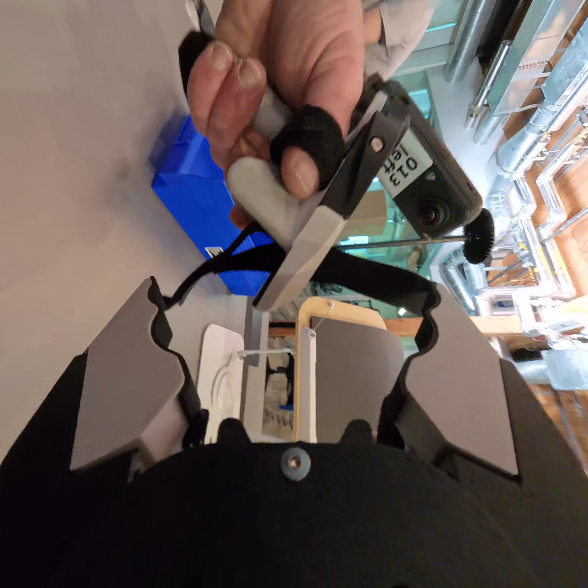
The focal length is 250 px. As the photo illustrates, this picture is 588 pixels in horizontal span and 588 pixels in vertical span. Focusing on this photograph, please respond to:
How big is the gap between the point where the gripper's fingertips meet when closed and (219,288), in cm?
35.2

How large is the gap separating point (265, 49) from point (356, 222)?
13.171 feet

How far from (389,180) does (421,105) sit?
5.854 meters

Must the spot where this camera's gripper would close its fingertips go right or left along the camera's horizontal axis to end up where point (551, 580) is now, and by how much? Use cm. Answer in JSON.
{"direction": "right", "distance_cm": 4.1}

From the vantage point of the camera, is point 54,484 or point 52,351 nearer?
point 54,484

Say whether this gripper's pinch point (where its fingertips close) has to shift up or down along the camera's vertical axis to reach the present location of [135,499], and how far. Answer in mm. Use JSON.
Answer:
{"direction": "down", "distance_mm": 52}

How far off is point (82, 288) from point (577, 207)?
13.887 feet

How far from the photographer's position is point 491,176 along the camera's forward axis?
3.091 meters

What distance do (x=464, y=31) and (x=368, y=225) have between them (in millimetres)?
2798

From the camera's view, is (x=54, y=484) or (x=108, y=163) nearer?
(x=54, y=484)

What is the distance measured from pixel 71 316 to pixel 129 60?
0.982 ft

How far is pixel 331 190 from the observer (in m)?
0.112

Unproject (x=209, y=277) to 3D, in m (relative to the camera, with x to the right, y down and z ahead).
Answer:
(-0.151, -0.029, 0.439)

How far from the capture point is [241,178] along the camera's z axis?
115mm

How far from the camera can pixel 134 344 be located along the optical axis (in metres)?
0.082

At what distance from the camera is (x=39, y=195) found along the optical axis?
0.193 m

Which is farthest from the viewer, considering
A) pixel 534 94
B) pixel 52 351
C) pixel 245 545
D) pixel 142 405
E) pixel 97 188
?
pixel 534 94

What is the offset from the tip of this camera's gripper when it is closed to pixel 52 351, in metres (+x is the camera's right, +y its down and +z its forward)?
(-0.194, 0.061, 0.045)

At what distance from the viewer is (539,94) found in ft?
9.362

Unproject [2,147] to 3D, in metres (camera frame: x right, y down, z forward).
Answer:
(-0.204, -0.103, 0.173)

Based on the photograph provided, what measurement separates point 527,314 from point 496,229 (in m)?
1.057

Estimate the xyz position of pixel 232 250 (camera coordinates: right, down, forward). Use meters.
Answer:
(-0.035, -0.025, 0.139)

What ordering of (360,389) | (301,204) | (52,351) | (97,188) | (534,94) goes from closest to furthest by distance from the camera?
(301,204) < (52,351) < (97,188) < (360,389) < (534,94)

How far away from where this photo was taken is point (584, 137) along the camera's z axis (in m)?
2.198

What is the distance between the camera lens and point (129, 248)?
27.3 centimetres

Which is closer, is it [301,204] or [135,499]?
[135,499]

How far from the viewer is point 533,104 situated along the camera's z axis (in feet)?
9.327
